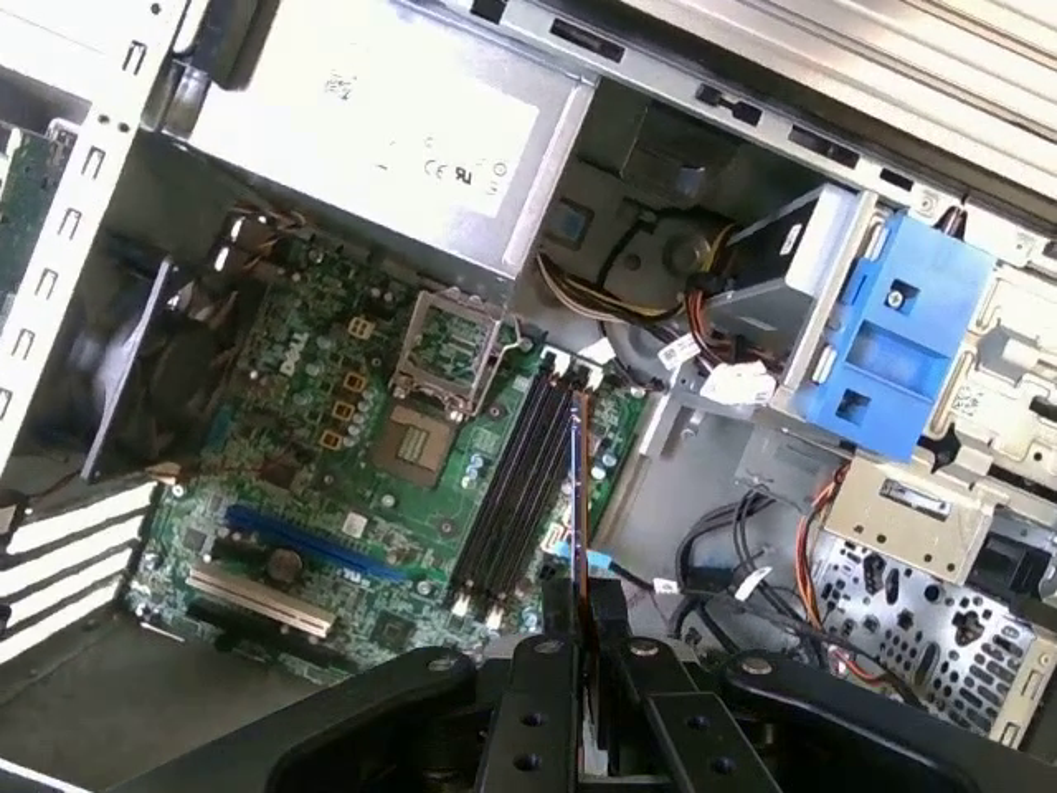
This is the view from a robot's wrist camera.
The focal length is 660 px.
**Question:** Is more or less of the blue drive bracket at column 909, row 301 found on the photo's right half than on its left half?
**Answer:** more

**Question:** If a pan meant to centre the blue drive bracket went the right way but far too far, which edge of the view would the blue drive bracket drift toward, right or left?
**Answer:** left

